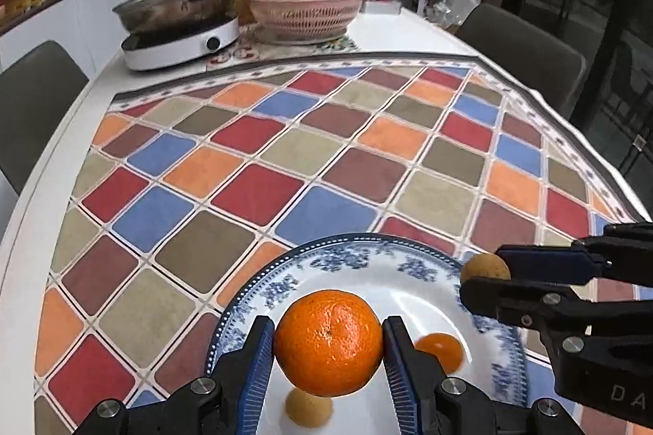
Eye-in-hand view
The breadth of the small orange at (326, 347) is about 3.7cm.
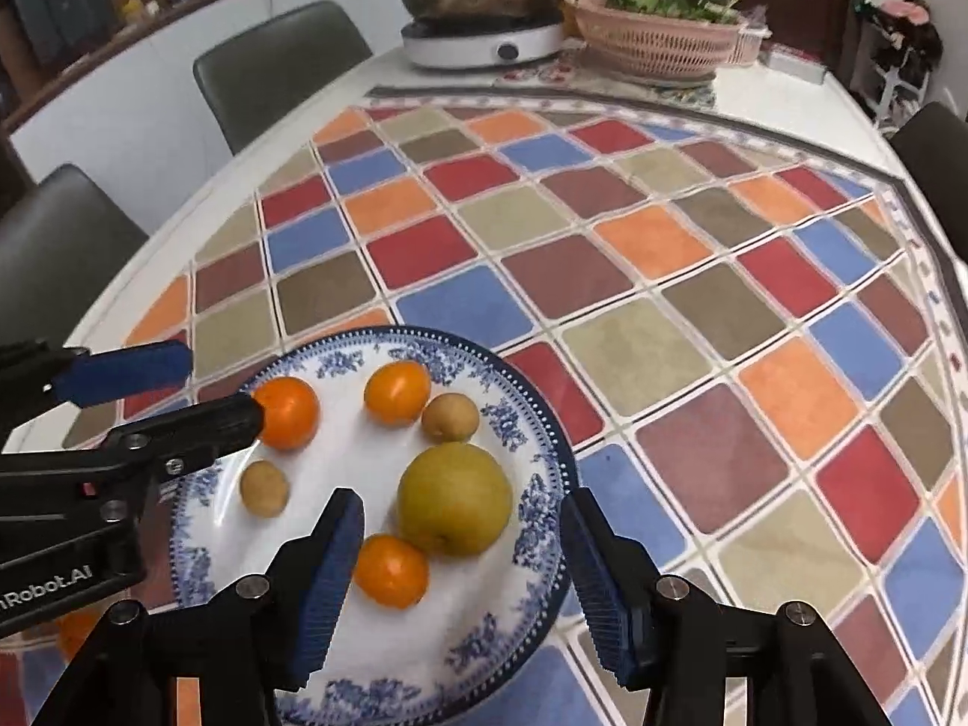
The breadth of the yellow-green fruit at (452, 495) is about 4.7cm.
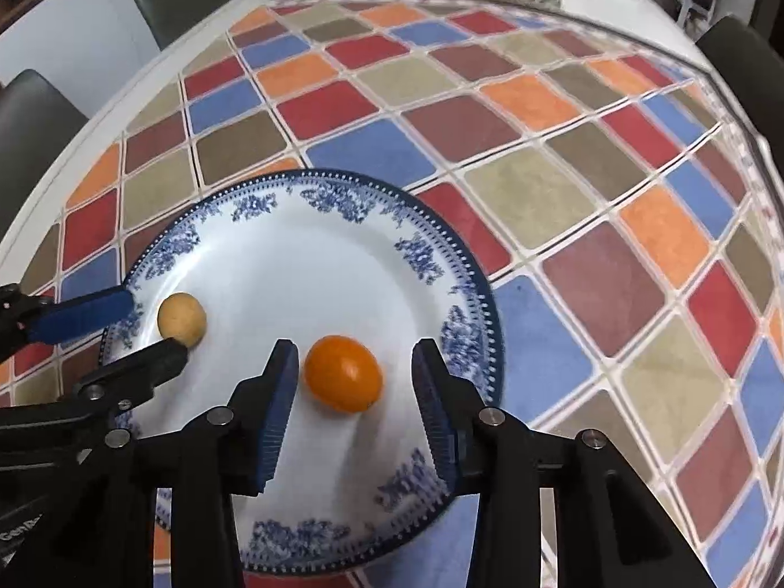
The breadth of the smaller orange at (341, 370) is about 3.4cm.
